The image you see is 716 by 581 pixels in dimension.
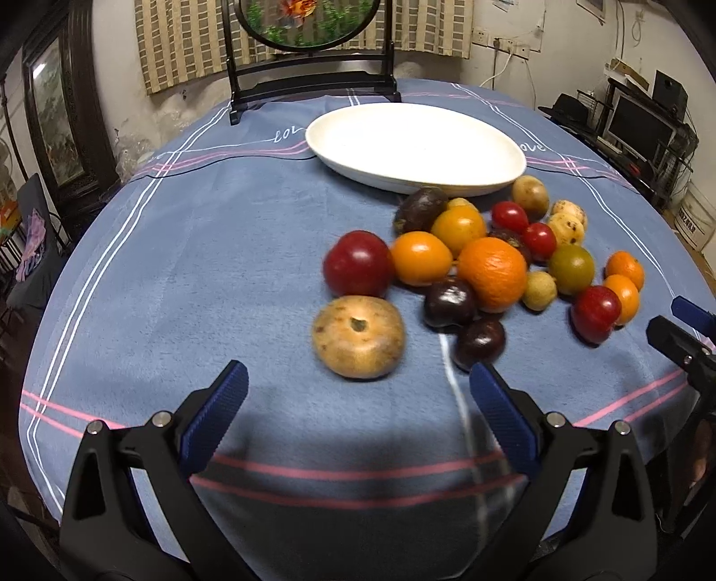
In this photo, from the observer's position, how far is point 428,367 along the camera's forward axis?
0.140 meters

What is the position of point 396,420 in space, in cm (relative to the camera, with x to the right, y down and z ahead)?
(1.8, 6.4, 11.6)

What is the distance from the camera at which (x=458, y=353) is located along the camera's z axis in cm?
13.0

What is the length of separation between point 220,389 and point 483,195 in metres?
0.267

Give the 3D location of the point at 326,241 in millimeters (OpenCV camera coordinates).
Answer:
(-23, -31, 202)

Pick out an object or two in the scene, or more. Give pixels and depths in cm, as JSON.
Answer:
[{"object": "big orange", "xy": [492, 272], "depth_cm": 13.5}, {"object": "empty white oval plate", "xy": [415, 148], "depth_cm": 30.4}, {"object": "tan round fruit", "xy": [358, 337], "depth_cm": 12.4}, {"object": "red plum", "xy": [358, 264], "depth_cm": 14.4}]

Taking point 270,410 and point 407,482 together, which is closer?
point 407,482

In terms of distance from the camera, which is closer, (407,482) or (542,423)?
(542,423)

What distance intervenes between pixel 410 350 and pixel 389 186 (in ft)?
0.447

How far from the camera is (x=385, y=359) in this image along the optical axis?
0.400 feet

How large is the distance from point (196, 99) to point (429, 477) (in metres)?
1.471

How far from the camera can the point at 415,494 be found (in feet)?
0.289

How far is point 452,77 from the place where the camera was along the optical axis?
962 mm

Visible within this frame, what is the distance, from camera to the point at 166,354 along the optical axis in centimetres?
14.1

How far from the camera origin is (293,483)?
0.308ft

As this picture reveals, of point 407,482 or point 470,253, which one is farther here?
point 470,253

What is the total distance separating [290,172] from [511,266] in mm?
233

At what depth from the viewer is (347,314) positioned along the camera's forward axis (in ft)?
0.427
